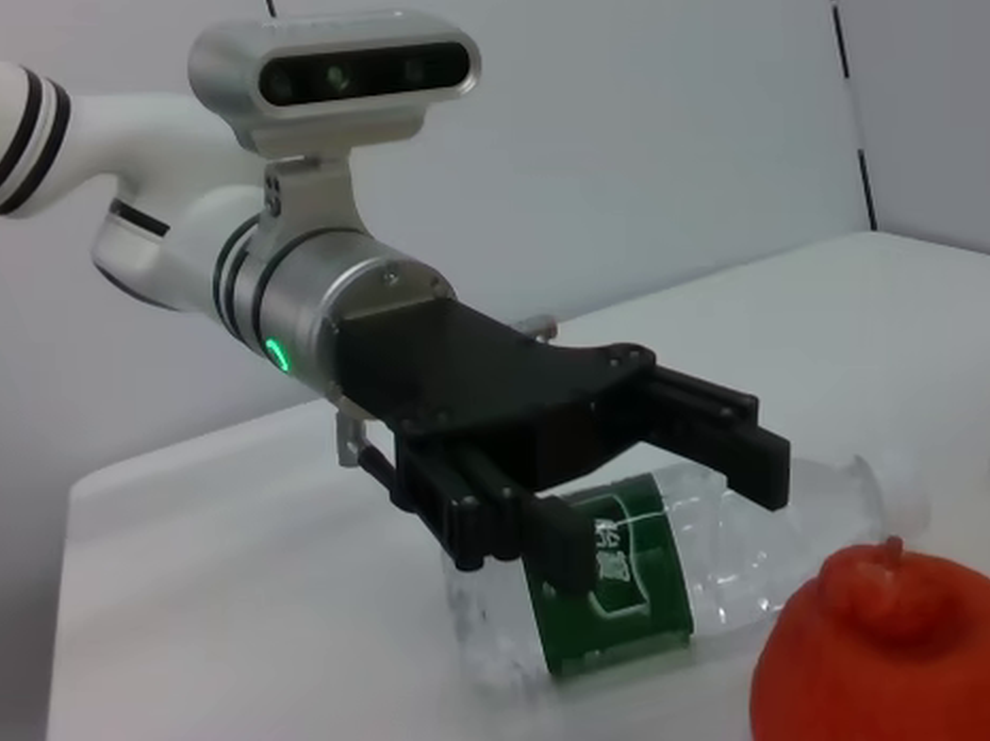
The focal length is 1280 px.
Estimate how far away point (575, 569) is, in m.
0.31
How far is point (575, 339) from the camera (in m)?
0.90
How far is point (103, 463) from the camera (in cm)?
85.2
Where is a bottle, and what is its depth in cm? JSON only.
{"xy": [701, 580], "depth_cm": 51.3}
